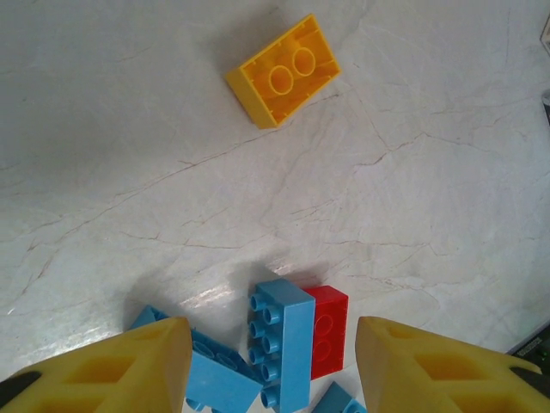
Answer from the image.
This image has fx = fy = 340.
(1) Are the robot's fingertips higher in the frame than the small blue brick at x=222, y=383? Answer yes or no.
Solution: Yes.
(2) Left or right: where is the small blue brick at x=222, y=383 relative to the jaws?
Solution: Left.
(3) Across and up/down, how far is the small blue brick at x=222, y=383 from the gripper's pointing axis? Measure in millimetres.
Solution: Left: 23mm, then down: 69mm.
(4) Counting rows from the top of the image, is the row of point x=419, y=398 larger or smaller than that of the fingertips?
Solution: Larger.
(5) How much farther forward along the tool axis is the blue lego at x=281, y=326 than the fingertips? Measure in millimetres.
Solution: 57mm.
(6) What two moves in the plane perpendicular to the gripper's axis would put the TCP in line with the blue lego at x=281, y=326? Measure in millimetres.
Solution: Right: 5mm, then down: 55mm.
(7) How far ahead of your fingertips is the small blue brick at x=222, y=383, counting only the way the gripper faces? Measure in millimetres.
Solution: 36mm.
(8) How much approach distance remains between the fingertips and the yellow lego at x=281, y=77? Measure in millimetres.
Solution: 101mm.
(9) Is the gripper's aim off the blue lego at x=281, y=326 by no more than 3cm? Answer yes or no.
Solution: No.
